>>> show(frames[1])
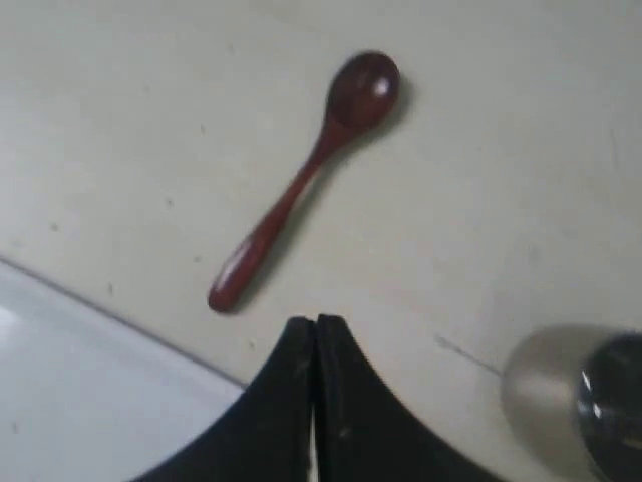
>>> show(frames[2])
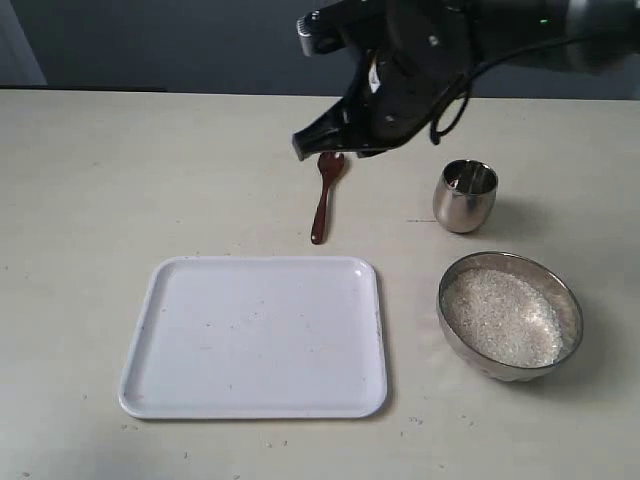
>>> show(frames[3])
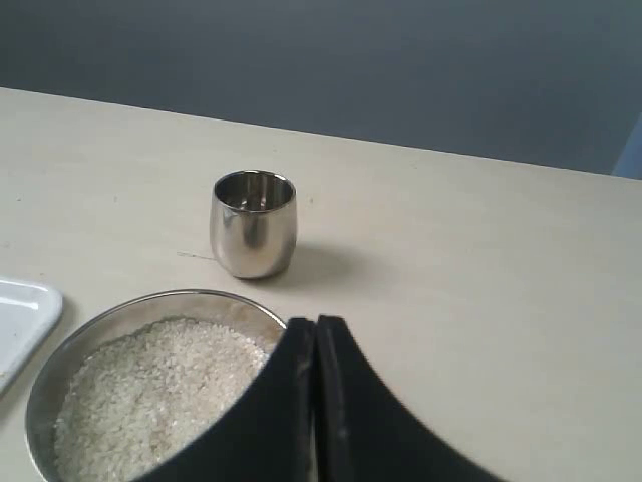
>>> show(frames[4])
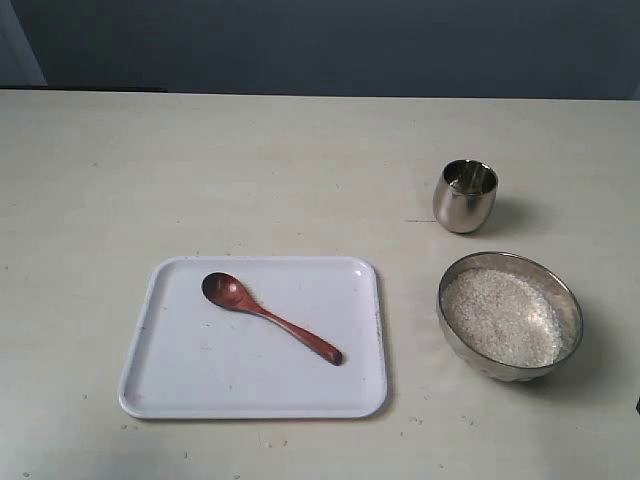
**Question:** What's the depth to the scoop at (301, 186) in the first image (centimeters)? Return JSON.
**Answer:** {"answer_cm": 29.0}

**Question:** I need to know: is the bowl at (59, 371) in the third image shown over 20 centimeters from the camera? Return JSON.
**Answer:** {"answer": true}

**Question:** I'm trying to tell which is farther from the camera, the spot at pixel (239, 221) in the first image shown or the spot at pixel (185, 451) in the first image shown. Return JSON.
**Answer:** {"answer": "spot at pixel (239, 221) in the first image shown"}

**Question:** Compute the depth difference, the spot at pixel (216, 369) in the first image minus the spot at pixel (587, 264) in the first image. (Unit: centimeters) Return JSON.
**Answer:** {"answer_cm": -4.2}

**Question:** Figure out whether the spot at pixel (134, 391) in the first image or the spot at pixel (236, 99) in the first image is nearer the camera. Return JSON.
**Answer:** {"answer": "spot at pixel (134, 391) in the first image"}

